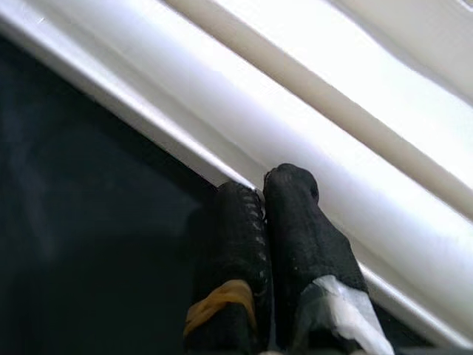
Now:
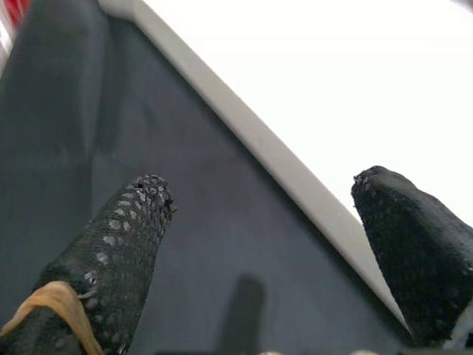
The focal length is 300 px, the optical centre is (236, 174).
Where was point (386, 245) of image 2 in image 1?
on the gripper
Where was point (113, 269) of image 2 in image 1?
on the gripper
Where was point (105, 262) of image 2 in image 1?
on the gripper
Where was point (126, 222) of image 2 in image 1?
on the gripper
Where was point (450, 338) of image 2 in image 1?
on the gripper
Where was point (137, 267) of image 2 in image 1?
on the gripper
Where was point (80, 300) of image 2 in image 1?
on the gripper
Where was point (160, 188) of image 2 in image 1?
on the gripper
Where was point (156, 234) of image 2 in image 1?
on the gripper
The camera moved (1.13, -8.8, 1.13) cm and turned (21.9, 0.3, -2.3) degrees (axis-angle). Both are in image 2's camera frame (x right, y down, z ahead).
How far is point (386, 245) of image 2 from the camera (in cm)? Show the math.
Same point in image 1: it moves with the camera, so can't triangulate
Estimated depth ≈ 7.8 cm
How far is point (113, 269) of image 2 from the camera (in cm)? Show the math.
Same point in image 1: it moves with the camera, so can't triangulate
Estimated depth ≈ 6.2 cm
